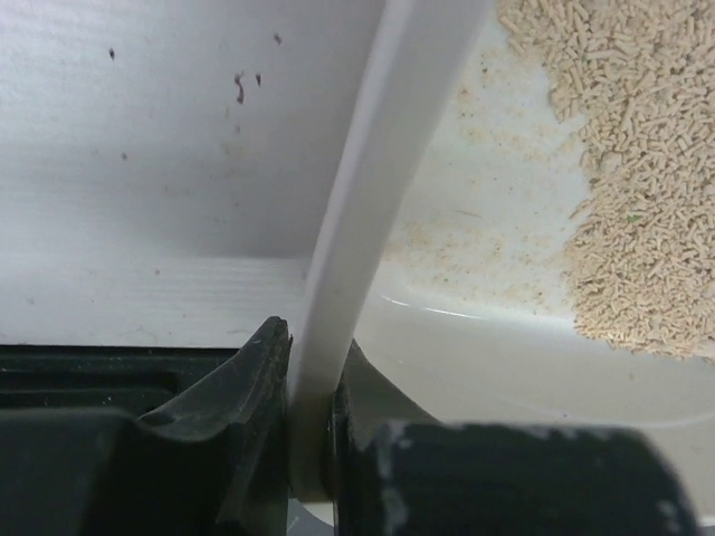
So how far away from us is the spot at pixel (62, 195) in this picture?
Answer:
137 millimeters
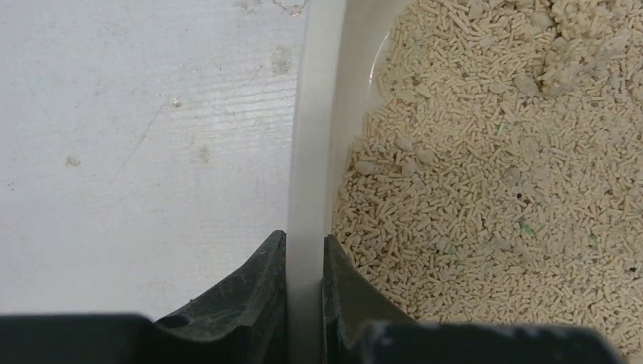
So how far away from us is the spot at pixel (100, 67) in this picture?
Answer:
245 millimeters
